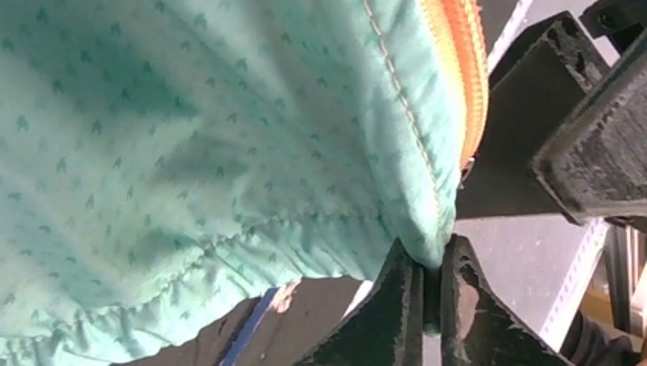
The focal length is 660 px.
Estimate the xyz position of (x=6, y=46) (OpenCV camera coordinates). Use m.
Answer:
(-0.058, -0.025, 0.133)

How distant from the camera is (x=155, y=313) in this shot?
6.64 inches

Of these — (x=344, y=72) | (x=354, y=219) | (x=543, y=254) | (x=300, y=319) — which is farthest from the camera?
(x=543, y=254)

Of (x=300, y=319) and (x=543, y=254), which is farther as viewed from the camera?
(x=543, y=254)

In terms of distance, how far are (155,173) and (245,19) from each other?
0.172ft

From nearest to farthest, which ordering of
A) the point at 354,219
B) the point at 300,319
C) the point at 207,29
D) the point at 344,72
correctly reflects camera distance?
the point at 344,72, the point at 207,29, the point at 354,219, the point at 300,319

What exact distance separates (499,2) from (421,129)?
236 mm

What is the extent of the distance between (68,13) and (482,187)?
99mm

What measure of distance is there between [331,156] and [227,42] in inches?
1.20

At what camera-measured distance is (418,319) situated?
0.305ft

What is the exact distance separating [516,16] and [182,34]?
0.24 metres

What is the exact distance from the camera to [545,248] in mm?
510

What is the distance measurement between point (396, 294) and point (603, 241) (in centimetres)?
66.1

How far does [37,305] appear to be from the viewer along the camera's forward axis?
15.7 cm

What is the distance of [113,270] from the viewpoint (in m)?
0.16

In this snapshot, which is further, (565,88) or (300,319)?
(300,319)

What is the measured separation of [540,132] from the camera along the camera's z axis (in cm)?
17.0

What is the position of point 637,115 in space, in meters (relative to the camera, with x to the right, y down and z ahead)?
(0.057, -0.012, 0.112)

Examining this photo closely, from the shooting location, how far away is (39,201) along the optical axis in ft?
0.48

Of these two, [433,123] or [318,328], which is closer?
[433,123]

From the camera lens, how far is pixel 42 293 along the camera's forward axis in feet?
0.52

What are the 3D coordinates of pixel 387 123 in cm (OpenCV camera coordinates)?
(1.0, -0.9, 9.9)

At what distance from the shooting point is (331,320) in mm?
283
